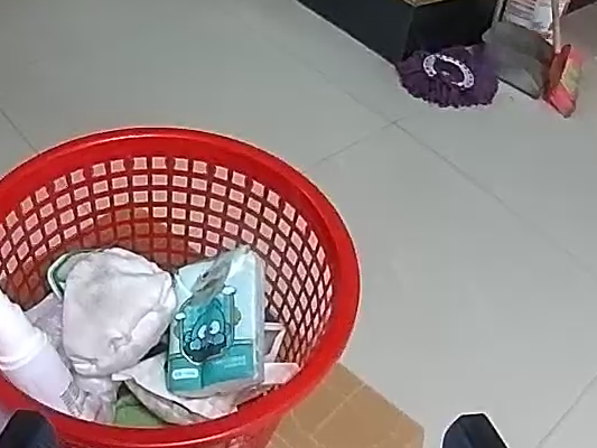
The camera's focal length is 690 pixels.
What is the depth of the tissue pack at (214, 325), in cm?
37.9
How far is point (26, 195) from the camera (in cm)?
37.7
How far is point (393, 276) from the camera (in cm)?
139.2
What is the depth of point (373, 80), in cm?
187.6
